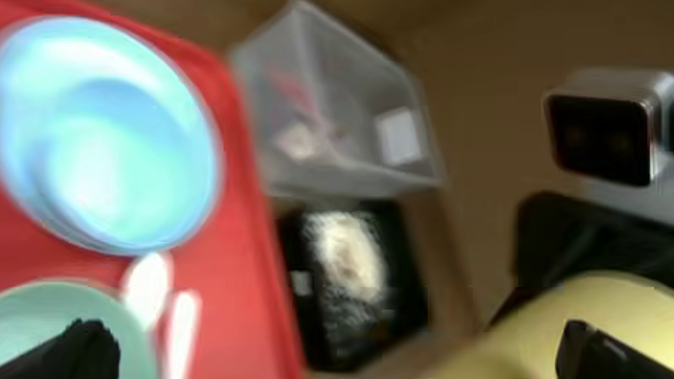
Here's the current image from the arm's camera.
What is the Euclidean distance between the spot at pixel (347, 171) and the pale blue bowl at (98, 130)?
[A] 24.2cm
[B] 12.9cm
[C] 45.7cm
A
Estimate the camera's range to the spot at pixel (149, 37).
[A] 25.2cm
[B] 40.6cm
B
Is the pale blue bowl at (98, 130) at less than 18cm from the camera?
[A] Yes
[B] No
B
